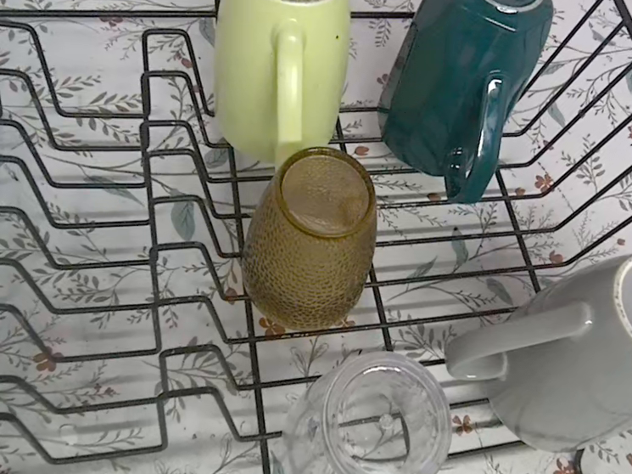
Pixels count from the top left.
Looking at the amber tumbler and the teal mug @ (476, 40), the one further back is the teal mug.
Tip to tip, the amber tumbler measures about 9.5 cm.
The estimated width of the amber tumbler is 6.3 cm.
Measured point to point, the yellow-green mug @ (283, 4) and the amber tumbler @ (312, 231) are 11.0 cm apart.
